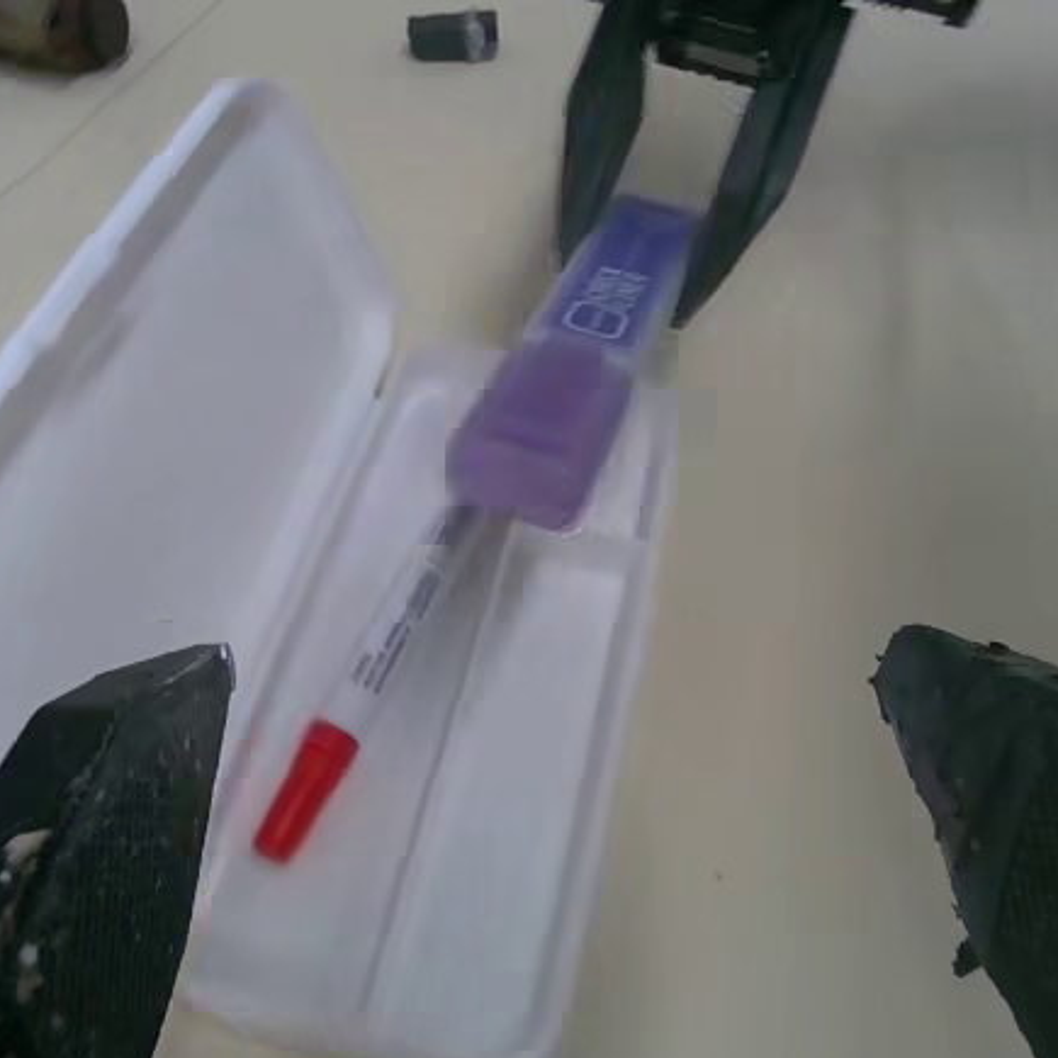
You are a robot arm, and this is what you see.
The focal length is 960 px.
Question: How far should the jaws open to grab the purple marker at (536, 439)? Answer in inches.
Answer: ~1.1 in

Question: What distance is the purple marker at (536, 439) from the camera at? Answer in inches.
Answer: ~8.1 in

